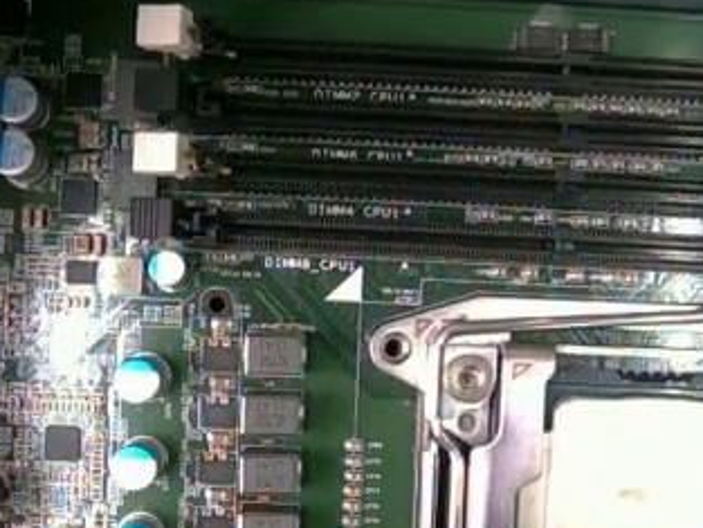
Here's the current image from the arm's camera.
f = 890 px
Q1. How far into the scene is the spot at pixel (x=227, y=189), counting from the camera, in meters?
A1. 0.160 m

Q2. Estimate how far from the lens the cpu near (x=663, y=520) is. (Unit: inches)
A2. 6.1 in

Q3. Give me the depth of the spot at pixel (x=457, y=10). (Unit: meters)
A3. 0.166 m

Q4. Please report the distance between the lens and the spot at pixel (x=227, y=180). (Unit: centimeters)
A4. 15.9 cm

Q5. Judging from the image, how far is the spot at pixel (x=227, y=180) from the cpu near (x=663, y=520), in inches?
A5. 3.8 in

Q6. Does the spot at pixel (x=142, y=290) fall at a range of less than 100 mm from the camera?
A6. no

